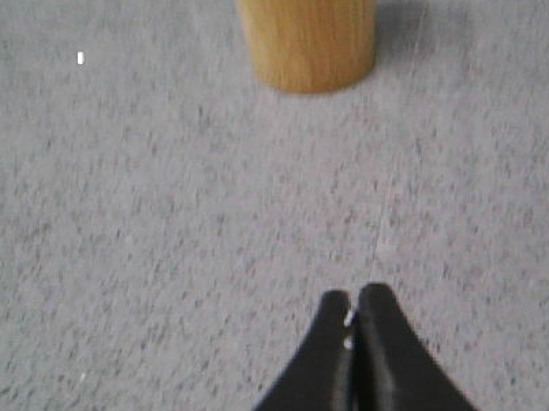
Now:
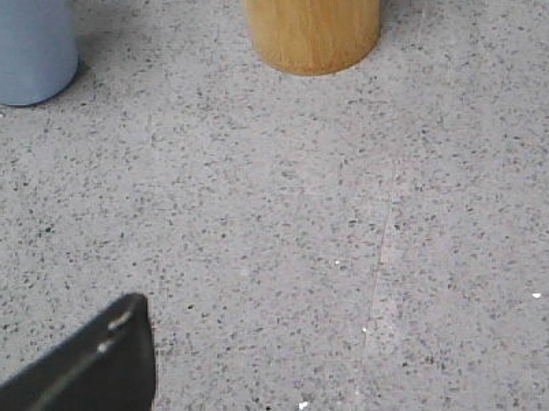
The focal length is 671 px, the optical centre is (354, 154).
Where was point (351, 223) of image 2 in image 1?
[346, 220]
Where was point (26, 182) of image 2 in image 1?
[27, 186]
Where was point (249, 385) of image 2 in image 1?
[240, 366]
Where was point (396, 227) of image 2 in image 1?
[391, 223]
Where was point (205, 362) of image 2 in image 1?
[197, 344]
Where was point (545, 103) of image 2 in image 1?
[534, 118]
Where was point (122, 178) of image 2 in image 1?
[121, 182]
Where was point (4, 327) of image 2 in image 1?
out of view
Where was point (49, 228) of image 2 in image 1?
[47, 226]
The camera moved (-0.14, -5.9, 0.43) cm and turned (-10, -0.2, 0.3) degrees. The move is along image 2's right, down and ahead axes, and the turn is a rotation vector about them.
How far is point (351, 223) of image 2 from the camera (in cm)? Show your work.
In image 1: (346, 220)
Lens distortion: small
With the camera's turn undone = (346, 220) rotated by (10, 0.2, -0.3) degrees = (348, 103)
Parallax in y = 103 − 223 = -120 px
Pixels from centre = 103 − 154 = -51 px
Depth = (focal length × move down − pixels from centre × move ahead) / parallax = (671 × (-5.9) − (-51) × 0.43) / (-120) = (-3958.9 − (-21.93)) / (-120) = -3936.97 / (-120) = 32.8 cm
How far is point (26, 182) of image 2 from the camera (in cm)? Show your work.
In image 1: (27, 186)
Lens distortion: small
With the camera's turn undone = (27, 186) rotated by (10, 0.2, -0.3) degrees = (28, 70)
Parallax in y = 70 − 182 = -112 px
Pixels from centre = 70 − 154 = -84 px
Depth = (focal length × move down − pixels from centre × move ahead) / parallax = (671 × (-5.9) − (-84) × 0.43) / (-112) = (-3958.9 − (-36.12)) / (-112) = -3922.78 / (-112) = 35.0 cm
